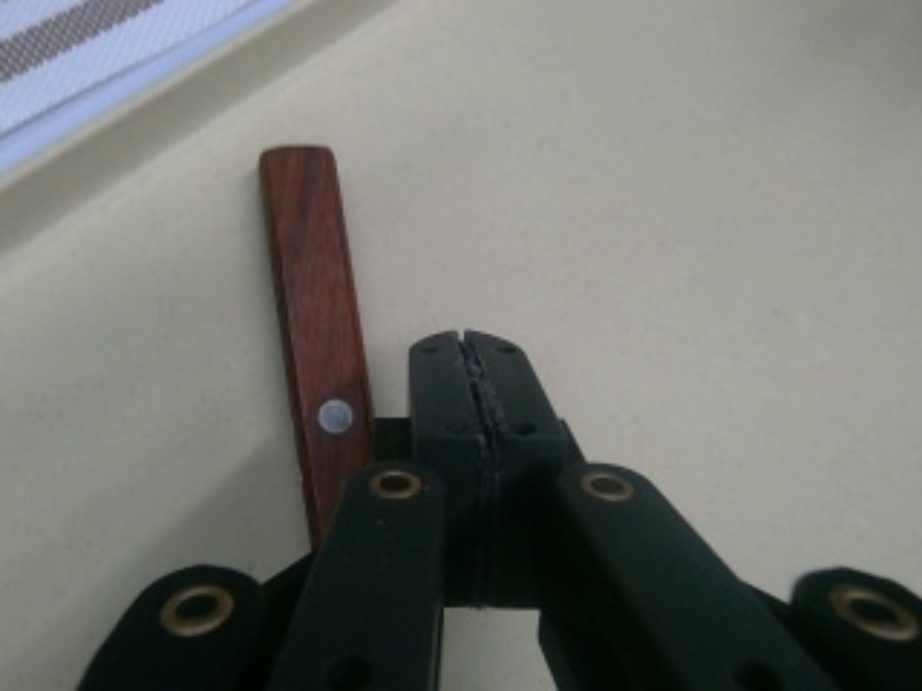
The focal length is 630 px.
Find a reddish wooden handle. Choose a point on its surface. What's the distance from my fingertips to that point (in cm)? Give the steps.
Where the fingertips would meet: at (459, 387), depth ≈ 11.4 cm
Reddish wooden handle: at (306, 228), depth ≈ 12.7 cm
Ahead = object depth − fingertip depth = 12.7 − 11.4 = 1.3 cm
Right of the fingertips ≈ -3.0 cm
Down from the fingertips ≈ -3.1 cm
Straight-line distance = √(ahead² + right² + down²) = √(1.3² + (-3.0)² + (-3.1)²) = 4.5 cm
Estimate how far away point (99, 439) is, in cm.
11.3
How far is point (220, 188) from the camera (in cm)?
13.7
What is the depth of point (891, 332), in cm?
15.4
